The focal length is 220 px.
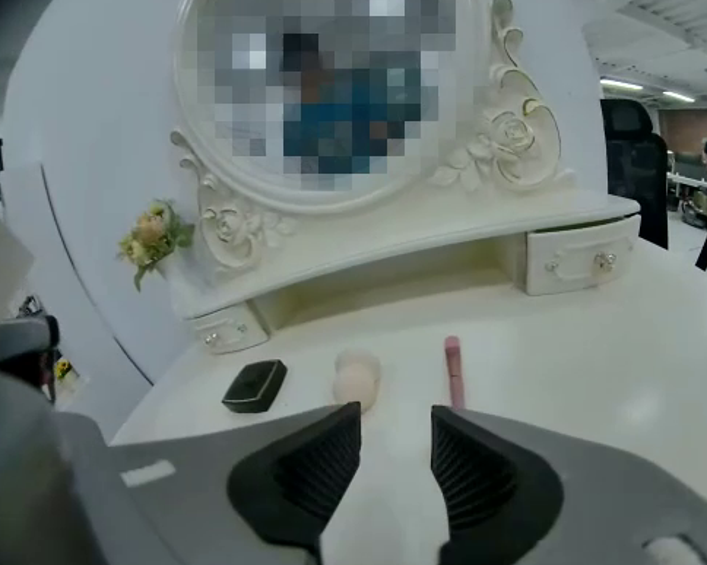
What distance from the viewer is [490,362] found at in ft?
0.525

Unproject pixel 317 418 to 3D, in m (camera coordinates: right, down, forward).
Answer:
(-0.016, 0.055, 0.082)

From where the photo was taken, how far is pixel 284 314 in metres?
0.406

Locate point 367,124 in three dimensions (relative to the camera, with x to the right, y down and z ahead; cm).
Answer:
(1.3, -23.9, 30.0)

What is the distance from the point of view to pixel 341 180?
1.093 ft

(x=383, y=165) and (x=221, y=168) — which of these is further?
(x=221, y=168)

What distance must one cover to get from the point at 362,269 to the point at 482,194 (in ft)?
0.762

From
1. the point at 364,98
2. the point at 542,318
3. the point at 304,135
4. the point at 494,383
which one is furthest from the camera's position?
the point at 304,135

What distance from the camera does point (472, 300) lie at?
251 millimetres

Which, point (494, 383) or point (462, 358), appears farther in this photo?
point (462, 358)

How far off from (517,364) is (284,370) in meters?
0.254

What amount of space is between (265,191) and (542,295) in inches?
17.06

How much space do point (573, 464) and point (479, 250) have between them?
1.082ft

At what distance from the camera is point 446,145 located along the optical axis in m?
0.272

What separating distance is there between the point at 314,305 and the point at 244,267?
0.172m

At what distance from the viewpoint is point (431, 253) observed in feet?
1.106

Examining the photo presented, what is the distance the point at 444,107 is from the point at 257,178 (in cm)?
30.8

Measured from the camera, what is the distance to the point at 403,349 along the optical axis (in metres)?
0.222

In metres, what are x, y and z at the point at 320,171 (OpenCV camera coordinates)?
(-0.056, -0.177, 0.342)

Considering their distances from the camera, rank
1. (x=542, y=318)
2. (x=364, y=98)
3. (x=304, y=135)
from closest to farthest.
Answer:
(x=542, y=318)
(x=364, y=98)
(x=304, y=135)

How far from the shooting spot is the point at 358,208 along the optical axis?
344 millimetres

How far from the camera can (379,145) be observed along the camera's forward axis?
0.304 m

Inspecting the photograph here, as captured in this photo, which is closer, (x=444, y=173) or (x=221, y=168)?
(x=444, y=173)
